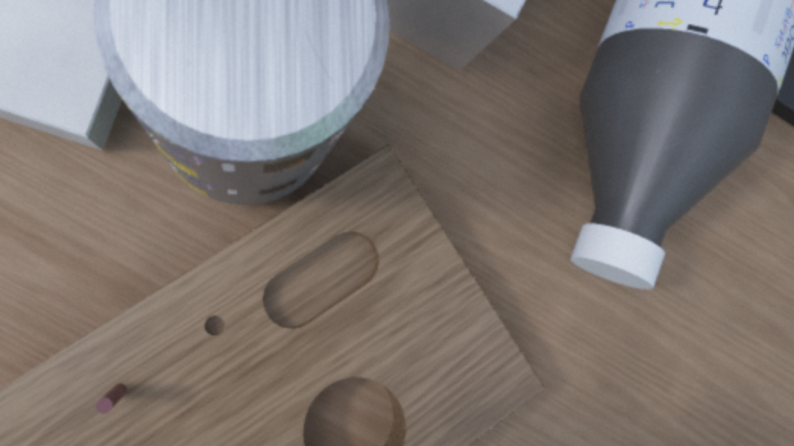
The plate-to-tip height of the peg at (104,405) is 3 cm.
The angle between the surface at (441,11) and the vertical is 0 deg.
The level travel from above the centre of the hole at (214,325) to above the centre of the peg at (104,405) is 4 cm.
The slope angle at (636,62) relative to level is 55 deg.
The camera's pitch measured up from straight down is 13 deg.
